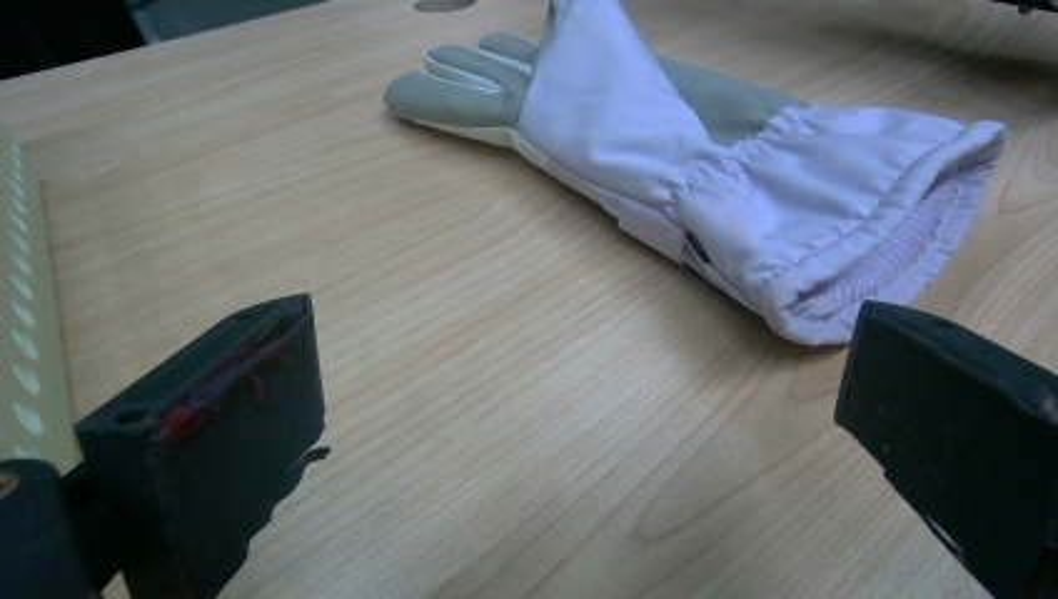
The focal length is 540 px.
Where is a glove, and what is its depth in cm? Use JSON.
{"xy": [809, 200], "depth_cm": 16.0}
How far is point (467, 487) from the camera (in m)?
0.132
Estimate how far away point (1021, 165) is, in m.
0.219
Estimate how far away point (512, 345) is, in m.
0.165
